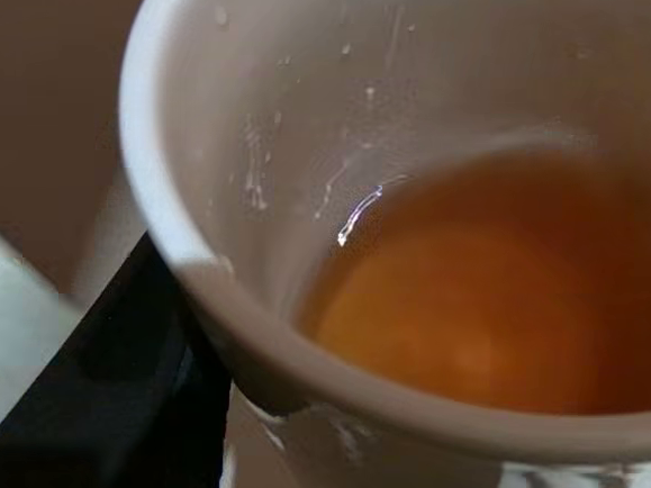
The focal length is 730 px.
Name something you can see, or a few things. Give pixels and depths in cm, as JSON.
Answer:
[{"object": "plain white cup", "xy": [535, 126], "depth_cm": 13.2}]

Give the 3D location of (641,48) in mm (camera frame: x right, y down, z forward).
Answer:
(51, -32, 112)

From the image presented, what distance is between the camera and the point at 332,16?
0.360 ft

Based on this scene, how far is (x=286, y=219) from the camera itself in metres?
0.129

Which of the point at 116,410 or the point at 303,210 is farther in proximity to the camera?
the point at 303,210

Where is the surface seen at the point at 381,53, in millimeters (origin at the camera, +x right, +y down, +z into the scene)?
(9, -32, 120)

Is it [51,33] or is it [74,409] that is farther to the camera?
[51,33]

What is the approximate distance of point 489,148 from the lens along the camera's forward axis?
0.137 m

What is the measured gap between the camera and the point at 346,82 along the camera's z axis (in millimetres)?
121

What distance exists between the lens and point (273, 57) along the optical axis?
10.7 cm

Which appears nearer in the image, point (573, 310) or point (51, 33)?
point (573, 310)

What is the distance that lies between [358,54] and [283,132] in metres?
0.017

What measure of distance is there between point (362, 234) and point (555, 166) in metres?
0.039

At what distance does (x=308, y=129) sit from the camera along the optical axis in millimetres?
122

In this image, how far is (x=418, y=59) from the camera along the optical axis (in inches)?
4.85

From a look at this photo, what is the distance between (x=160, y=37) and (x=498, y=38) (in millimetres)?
63

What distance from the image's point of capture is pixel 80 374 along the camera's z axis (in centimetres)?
8.2

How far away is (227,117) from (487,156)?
57mm
